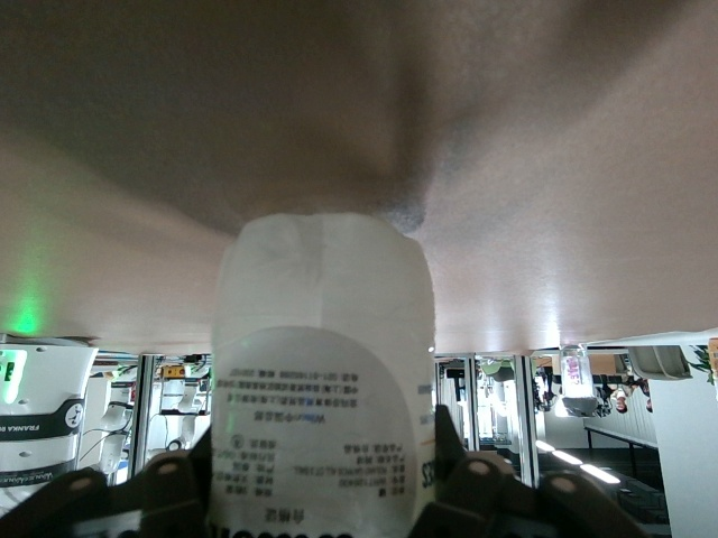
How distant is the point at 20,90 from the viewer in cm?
7.6

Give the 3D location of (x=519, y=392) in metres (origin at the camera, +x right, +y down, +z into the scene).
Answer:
(0.474, 0.359, 1.304)

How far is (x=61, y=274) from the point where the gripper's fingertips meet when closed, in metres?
0.165

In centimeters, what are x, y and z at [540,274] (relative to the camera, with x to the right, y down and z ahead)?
(9.4, 0.0, 22.9)

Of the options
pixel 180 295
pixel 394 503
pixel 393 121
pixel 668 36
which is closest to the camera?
pixel 668 36

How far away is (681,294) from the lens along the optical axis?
298 millimetres

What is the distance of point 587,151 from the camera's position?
9.9cm

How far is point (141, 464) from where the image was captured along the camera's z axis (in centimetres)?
134.4

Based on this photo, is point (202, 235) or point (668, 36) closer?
point (668, 36)

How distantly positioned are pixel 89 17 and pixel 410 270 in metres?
0.091

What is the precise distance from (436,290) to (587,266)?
0.091 m

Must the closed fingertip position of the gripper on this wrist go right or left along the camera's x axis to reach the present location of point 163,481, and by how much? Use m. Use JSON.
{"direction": "left", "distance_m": 0.039}

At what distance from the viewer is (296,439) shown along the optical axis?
0.345 ft

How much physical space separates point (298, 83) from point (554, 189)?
0.079 metres

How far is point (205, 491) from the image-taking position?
118 mm

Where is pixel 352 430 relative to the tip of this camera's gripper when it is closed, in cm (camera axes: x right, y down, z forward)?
(0.8, -2.3, -5.7)

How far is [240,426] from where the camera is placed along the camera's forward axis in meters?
0.108

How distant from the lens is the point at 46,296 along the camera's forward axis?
284 mm

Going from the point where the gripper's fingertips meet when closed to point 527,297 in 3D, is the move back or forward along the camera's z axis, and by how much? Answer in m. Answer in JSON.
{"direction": "forward", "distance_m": 0.143}

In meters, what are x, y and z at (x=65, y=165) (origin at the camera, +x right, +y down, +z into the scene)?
(-0.071, -0.026, 0.103)

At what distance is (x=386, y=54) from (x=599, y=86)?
1.53 inches

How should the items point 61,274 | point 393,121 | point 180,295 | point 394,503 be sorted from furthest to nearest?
point 180,295, point 61,274, point 394,503, point 393,121

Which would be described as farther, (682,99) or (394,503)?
(394,503)

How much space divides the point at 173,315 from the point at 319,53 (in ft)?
1.223

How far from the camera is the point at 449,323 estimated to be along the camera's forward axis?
0.491 m

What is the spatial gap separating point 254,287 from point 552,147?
0.267 feet

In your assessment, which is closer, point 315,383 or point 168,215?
point 315,383
